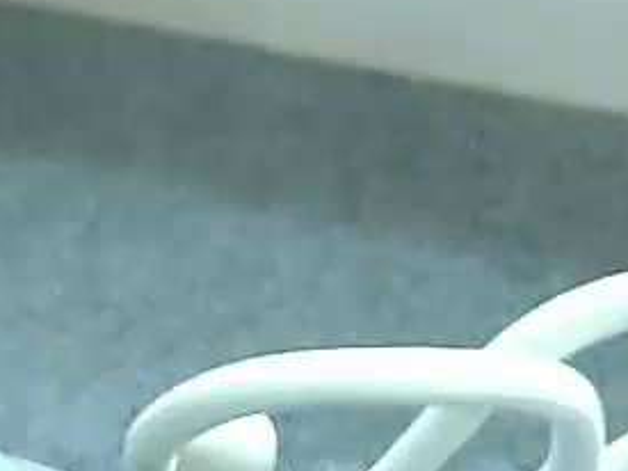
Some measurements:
From the stiff white pen at x=227, y=465 to the spot at x=302, y=236 it is 31.5 cm.
Taking depth into account, the spot at x=293, y=49 and the spot at x=188, y=85 are 5.8 cm apart.
Between the spot at x=302, y=236 and the stiff white pen at x=227, y=465, the nearer to the camera turns out to be the stiff white pen at x=227, y=465.
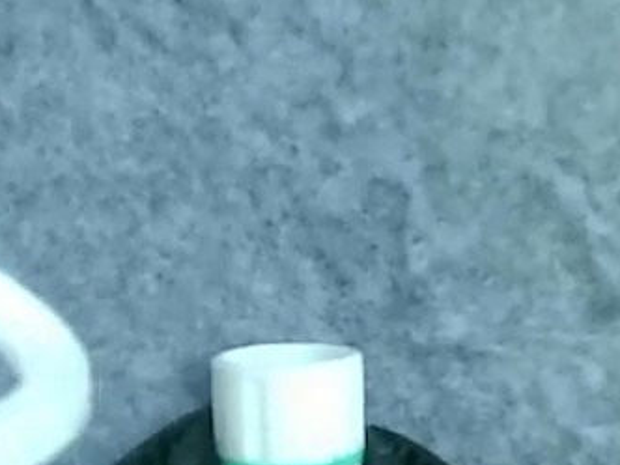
From the spot at x=370, y=325 to the spot at x=454, y=127 it is 3.0 cm.
Taking depth into account, the white cap at x=290, y=408 and the spot at x=329, y=456 are 0.8 cm apart.
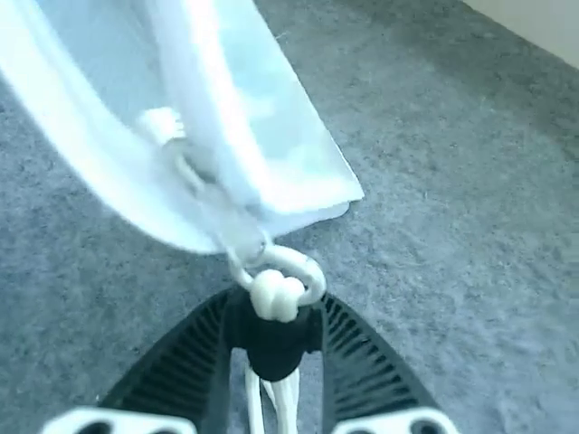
From the spot at x=372, y=231 to the spot at x=526, y=117 it is 17.7 cm.
Taking depth into account, the spot at x=89, y=368 and the spot at x=323, y=14 are 34.3 cm apart.
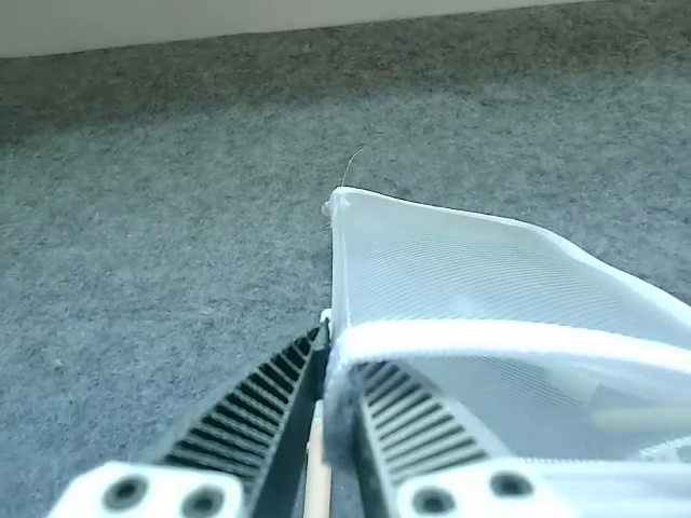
From the spot at x=682, y=236 to the spot at x=667, y=43 it is 20.2 cm.
Taking depth into account, the spot at x=246, y=201 and the spot at x=99, y=298 are 11.3 cm apart.
